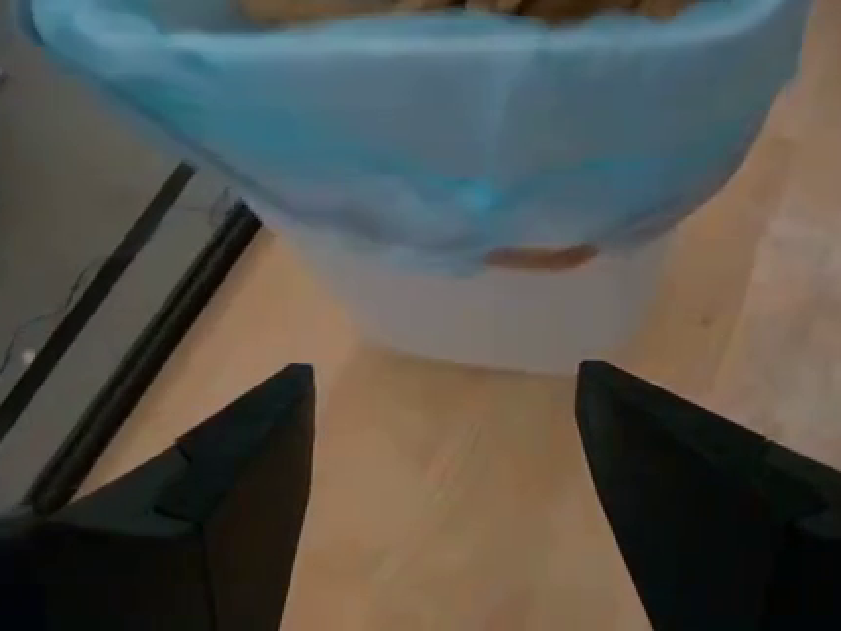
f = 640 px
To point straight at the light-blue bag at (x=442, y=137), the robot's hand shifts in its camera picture up.
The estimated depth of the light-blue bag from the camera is 177 mm.
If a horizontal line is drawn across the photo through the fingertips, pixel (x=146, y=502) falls below it.
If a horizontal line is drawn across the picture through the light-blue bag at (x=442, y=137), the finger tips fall below it.
